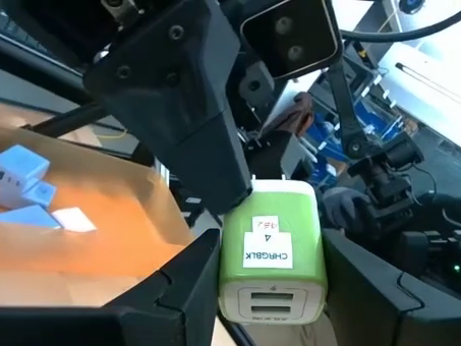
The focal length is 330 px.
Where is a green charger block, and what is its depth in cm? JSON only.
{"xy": [273, 274], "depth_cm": 9.0}
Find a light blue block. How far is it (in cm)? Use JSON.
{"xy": [15, 169], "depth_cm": 37.9}
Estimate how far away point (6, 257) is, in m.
0.323
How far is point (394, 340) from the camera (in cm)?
6.1
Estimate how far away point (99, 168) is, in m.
0.518
